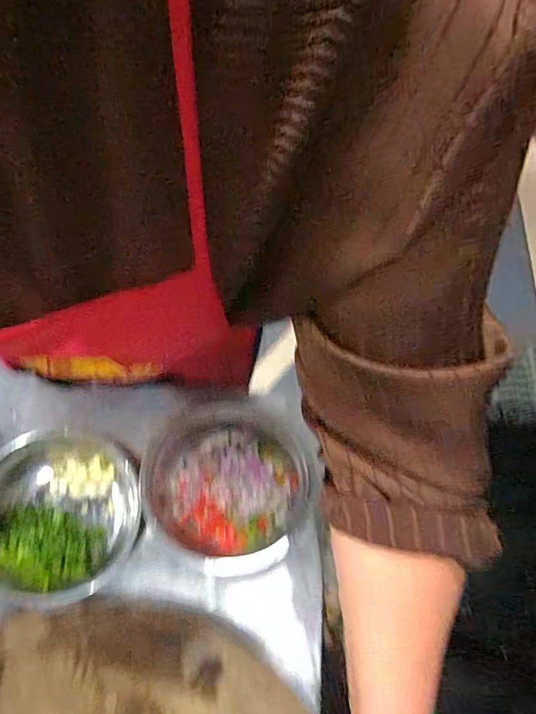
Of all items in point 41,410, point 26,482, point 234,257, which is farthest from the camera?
point 41,410

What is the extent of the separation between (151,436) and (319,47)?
413mm

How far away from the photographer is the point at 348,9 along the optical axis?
0.178 meters

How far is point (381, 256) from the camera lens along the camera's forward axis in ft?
0.734

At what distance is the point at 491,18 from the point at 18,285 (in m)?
0.227

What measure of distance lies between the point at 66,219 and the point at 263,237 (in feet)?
0.318

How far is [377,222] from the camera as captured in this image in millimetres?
216

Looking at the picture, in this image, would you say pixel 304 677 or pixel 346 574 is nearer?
pixel 346 574

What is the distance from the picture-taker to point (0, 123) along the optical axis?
8.05 inches

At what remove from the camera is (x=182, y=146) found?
0.209 metres

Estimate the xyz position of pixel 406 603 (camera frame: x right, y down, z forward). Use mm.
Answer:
(87, 156, 269)

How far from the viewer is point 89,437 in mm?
506

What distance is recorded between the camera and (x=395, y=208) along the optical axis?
211 mm

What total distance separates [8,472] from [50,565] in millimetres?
122

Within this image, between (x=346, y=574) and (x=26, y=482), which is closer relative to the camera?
(x=346, y=574)

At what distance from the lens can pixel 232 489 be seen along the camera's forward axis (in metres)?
0.491

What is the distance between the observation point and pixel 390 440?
27.4 cm

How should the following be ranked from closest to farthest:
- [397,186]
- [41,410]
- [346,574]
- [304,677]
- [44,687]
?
[397,186] < [346,574] < [44,687] < [304,677] < [41,410]

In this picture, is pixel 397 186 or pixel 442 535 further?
pixel 442 535

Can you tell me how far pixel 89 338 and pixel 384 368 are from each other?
0.613ft

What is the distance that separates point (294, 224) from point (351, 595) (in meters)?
0.242

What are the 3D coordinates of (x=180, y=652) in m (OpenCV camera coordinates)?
(-0.082, 0.282, 0.377)

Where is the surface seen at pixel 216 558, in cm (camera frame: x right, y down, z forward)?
(-5.6, 22.2, 45.7)
